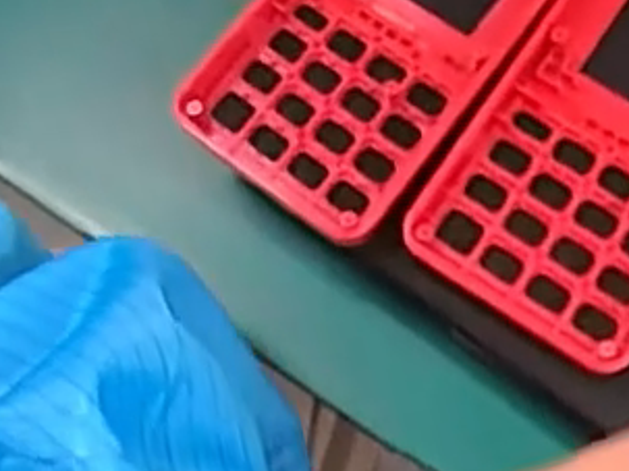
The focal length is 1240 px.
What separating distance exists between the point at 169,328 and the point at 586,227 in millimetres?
109

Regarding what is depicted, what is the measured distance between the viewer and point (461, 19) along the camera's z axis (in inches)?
13.15

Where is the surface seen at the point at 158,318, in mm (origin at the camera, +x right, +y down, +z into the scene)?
(-33, 17, 268)

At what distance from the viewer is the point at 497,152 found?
1.035 feet

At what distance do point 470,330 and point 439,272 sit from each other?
19mm

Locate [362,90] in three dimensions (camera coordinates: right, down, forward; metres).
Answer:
(0.013, -0.038, 0.323)

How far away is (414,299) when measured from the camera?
1.058 feet

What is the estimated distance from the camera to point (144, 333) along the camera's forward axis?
0.262 m

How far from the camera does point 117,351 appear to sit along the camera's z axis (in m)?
0.257

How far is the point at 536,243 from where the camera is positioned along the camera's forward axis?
31.0cm

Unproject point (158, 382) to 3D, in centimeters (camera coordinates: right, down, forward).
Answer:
(-3.2, 3.0, 26.0)

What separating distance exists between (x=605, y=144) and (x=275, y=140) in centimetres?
8.5

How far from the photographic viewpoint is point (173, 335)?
0.873 feet

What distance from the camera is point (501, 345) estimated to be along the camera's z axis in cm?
31.4

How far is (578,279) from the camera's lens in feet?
0.999

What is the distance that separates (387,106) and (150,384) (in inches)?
4.04
